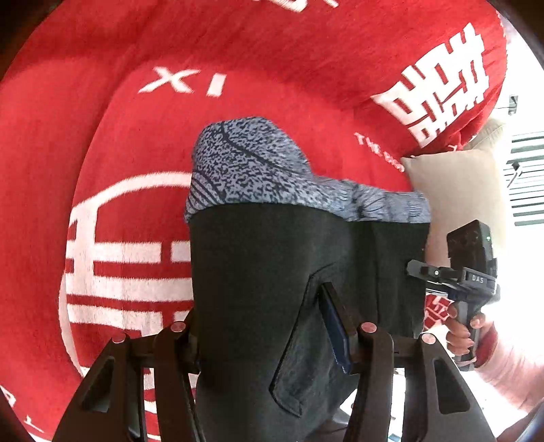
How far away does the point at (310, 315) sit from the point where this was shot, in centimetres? about 10.6 cm
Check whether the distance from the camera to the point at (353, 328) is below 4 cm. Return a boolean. false
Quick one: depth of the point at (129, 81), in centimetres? about 16.1 cm
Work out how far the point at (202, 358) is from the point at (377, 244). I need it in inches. about 6.7 in
